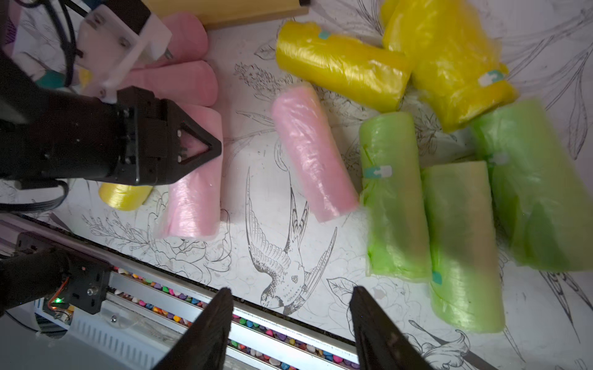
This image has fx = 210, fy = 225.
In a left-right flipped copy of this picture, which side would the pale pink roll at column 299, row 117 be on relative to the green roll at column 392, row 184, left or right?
Right

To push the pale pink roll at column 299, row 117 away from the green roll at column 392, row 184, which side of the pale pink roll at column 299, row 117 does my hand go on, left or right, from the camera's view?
Right

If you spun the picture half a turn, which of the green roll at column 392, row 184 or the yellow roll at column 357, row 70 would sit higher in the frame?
The green roll

